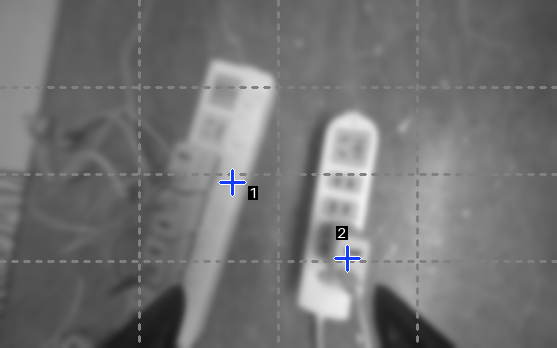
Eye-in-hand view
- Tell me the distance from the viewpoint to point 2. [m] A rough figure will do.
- 0.15 m
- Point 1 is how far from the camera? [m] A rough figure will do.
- 0.22 m
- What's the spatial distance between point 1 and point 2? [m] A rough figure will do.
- 0.14 m
